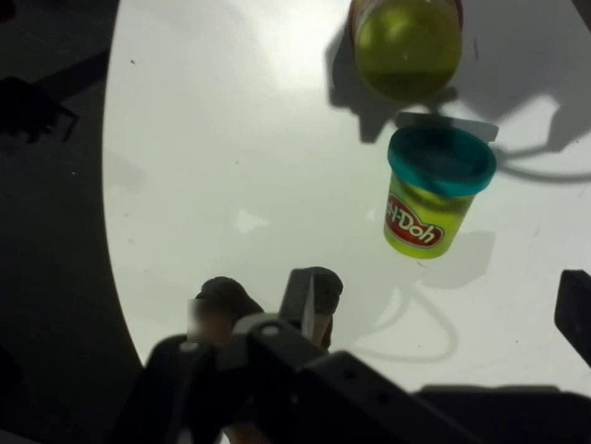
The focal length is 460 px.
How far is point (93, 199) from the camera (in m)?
1.193
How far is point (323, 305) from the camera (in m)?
0.290
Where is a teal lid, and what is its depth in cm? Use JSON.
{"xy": [441, 159], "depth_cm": 22.0}
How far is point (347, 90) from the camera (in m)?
0.231
